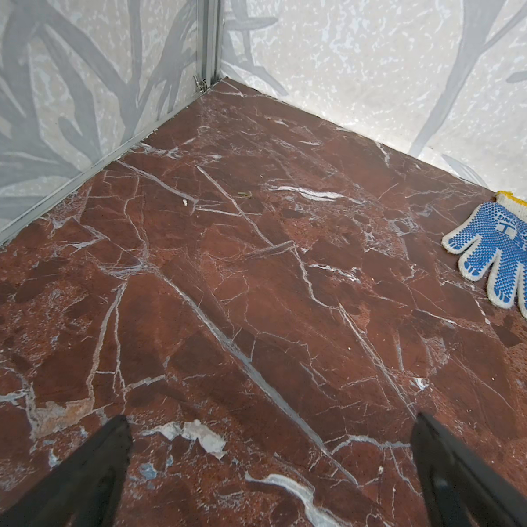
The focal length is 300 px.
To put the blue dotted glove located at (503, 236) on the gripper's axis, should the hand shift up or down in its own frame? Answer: down
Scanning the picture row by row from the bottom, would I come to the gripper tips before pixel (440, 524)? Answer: no
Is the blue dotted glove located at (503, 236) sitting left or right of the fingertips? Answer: right
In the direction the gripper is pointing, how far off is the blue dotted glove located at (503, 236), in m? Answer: approximately 0.301m
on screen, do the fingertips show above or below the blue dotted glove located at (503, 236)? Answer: below
